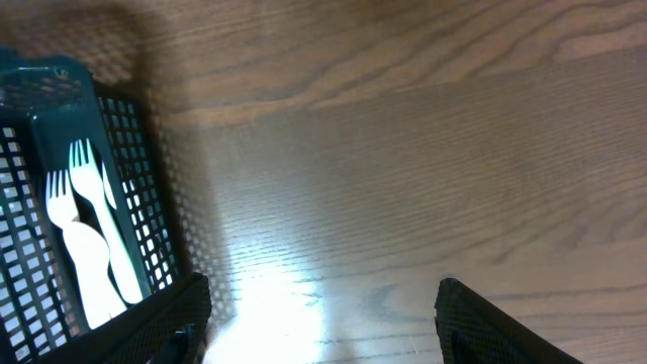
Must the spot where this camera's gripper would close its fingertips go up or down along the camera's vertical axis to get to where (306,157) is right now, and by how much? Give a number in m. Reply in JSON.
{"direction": "up", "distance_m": 0.056}

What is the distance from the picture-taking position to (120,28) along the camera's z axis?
0.935ft

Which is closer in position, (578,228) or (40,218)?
(40,218)

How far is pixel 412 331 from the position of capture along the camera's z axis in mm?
329

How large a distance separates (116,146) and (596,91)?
1.333ft

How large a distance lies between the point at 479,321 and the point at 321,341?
293mm

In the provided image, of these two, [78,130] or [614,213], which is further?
[614,213]

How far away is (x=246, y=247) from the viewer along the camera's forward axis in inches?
12.39

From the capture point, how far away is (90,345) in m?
0.055

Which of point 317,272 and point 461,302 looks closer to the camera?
point 461,302

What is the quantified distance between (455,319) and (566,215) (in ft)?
1.004

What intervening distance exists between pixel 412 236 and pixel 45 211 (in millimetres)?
337

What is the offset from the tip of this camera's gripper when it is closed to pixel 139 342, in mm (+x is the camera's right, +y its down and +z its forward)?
(-34, -4, -34)

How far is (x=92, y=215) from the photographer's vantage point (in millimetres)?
298

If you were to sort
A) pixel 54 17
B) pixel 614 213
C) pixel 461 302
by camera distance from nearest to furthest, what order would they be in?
1. pixel 461 302
2. pixel 54 17
3. pixel 614 213

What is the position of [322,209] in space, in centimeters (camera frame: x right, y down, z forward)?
(0.2, 2.7, 31.0)

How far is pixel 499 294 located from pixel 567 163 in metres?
0.142

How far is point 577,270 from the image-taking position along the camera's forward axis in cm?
32.0

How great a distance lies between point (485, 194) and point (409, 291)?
0.119 metres

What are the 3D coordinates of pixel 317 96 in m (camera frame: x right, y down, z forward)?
(-0.002, -0.075, 0.295)

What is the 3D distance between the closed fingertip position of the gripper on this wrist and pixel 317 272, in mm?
231

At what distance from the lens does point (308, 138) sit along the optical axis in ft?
0.984

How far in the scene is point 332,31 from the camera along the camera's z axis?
0.287 metres

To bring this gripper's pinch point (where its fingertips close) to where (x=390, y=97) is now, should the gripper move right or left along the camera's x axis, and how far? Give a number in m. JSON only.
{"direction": "right", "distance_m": 0.063}

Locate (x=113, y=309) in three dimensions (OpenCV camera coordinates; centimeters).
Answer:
(-19.6, 12.2, 30.8)

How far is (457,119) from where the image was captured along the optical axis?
298mm

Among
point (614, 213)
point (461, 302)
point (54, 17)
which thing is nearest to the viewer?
point (461, 302)
